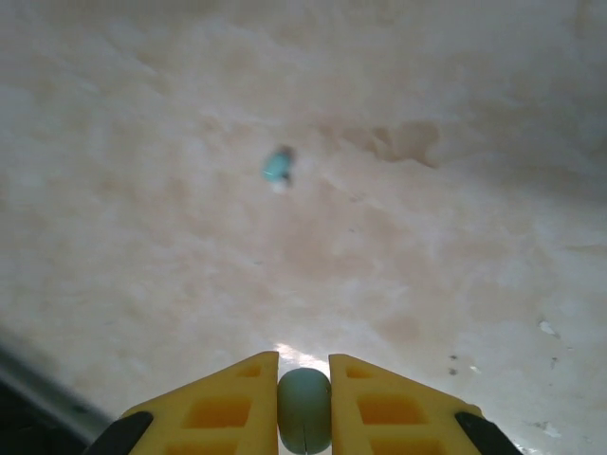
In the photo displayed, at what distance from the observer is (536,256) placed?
20.0cm

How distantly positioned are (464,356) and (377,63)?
0.605ft

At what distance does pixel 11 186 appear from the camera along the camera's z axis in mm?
380

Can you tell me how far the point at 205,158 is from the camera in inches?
11.20

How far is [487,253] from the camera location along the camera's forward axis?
209mm

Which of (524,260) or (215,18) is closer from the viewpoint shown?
(524,260)

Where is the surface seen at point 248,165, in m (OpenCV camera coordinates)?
(-0.040, -0.048, 0.270)

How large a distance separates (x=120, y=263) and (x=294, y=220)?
0.17 meters

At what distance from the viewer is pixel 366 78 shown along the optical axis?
9.30 inches

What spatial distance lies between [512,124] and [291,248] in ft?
0.50

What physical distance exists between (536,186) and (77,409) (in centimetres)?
41.0

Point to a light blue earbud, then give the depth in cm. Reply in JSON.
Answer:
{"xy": [277, 167], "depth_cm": 24.8}

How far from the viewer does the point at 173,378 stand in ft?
0.97

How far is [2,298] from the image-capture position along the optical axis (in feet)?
1.27

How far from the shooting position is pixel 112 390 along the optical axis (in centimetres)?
32.3

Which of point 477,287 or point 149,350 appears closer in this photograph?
point 477,287

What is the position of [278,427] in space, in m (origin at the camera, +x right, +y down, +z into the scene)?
(-0.006, 0.045, 0.084)

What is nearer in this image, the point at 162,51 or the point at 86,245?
the point at 162,51
